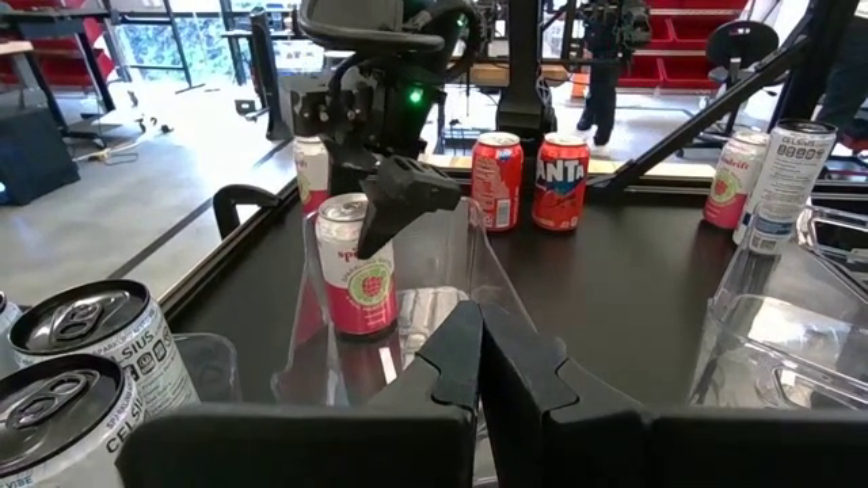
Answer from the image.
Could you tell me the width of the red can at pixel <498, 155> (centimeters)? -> The width across the red can at pixel <498, 155> works out to 6.1 centimetres.
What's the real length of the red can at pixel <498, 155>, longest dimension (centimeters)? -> At its longest, the red can at pixel <498, 155> measures roughly 13.0 centimetres.
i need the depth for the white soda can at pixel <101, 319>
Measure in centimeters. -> The white soda can at pixel <101, 319> appears at a camera distance of 20.4 centimetres.
